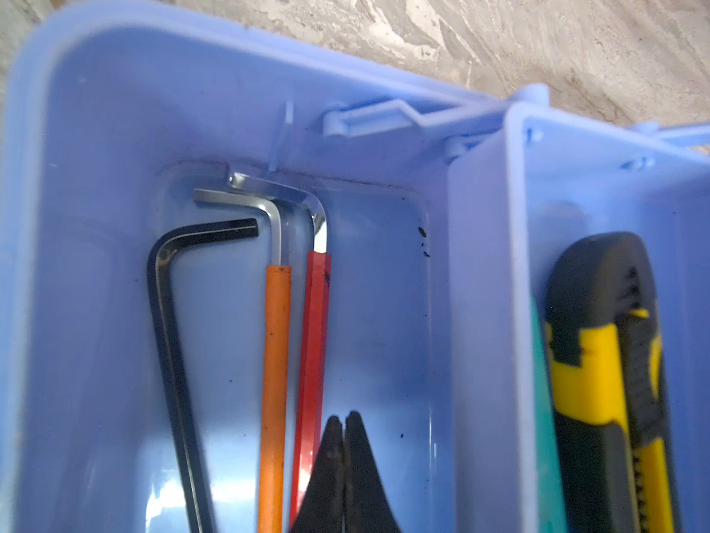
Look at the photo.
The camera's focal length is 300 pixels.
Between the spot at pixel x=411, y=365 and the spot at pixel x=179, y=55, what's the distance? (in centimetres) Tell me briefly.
About 15.6 centimetres.

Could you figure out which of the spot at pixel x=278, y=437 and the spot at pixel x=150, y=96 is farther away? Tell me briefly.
The spot at pixel x=278, y=437, by depth.

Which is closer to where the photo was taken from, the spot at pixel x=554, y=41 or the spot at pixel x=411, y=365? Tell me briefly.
The spot at pixel x=411, y=365 is in front.

